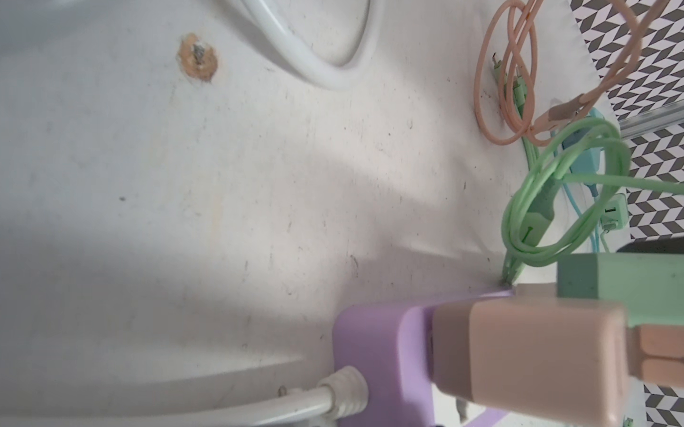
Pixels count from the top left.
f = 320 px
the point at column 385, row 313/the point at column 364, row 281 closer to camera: The point at column 385, row 313.
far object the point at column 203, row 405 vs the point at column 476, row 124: The point at column 476, row 124.
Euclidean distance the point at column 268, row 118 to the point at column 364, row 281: 6.3 cm.
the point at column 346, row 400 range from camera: 9.0 cm.
